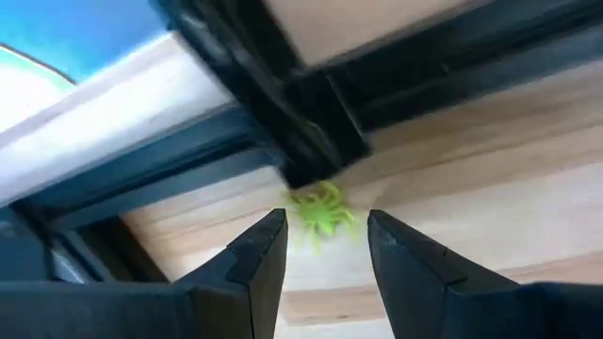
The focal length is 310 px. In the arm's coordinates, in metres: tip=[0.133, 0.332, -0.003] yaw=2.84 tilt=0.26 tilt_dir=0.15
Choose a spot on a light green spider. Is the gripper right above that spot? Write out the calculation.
Light green spider: pixel (323, 211)
Going straight down, the gripper lands at: (333, 217)
Error right in the picture: about -0.004 m
Error up in the picture: about 0.002 m
Picture right, in the arm's axes = (cos(yaw), sin(yaw)) = (cos(2.84), sin(2.84)) = (-0.955, 0.297)
Picture up, in the arm's axes = (-sin(yaw), cos(yaw)) = (-0.297, -0.955)
Move = error right * picture right + error up * picture up = -0.004 * (-0.955, 0.297) + 0.002 * (-0.297, -0.955) = (0.003, -0.003) m
Target = tip + move = (0.133, 0.332) + (0.003, -0.003) = (0.136, 0.329) m
Distance to move = sqrt(0.003^2 + (-0.003)^2) = 0.004 m
Lined up (within 0.02 m)? 0.004 < 0.02, so yes
